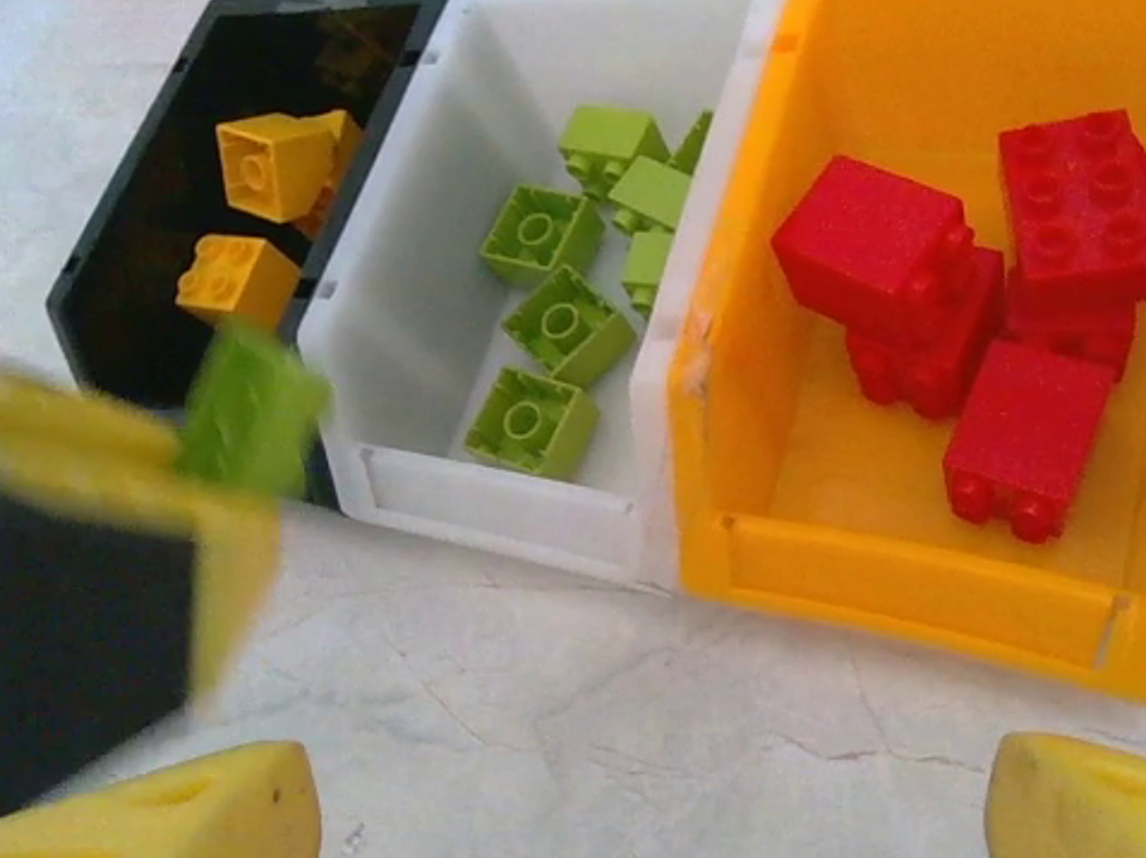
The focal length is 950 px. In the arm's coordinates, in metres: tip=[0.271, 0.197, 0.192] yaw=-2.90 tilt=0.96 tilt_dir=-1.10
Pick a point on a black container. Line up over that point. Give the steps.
Black container: at (145, 262)
Spot straight below the gripper: (867, 855)
Offset right in the image ≈ -0.236 m
Offset up in the image ≈ 0.208 m
Image right, in the arm's axes = (cos(yaw), sin(yaw)) = (cos(-2.90), sin(-2.90)) = (-0.971, -0.239)
Image up, in the arm's axes = (-sin(yaw), cos(yaw)) = (0.239, -0.971)
Move = offset right × image right + offset up × image up = -0.236 × (-0.971, -0.239) + 0.208 × (0.239, -0.971) = (0.279, -0.146) m
Goal = tip + move = (0.271, 0.197) + (0.279, -0.146) = (0.550, 0.051) m
Distance to move = √(0.279² + (-0.146)²) = 0.315 m
Lined up before the move (within 0.02 m)? 0.315 ≥ 0.02, so no
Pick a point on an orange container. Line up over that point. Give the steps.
Orange container: at (933, 576)
Spot straight below the gripper: (867, 855)
Offset right in the image ≈ 0.028 m
Offset up in the image ≈ 0.058 m
Image right, in the arm's axes = (cos(yaw), sin(yaw)) = (cos(-2.90), sin(-2.90)) = (-0.971, -0.239)
Image up, in the arm's axes = (-sin(yaw), cos(yaw)) = (0.239, -0.971)
Move = offset right × image right + offset up × image up = 0.028 × (-0.971, -0.239) + 0.058 × (0.239, -0.971) = (-0.013, -0.063) m
Goal = tip + move = (0.271, 0.197) + (-0.013, -0.063) = (0.258, 0.134) m
Distance to move = √((-0.013)² + (-0.063)²) = 0.064 m
Lined up before the move (within 0.02 m)? 0.064 ≥ 0.02, so no
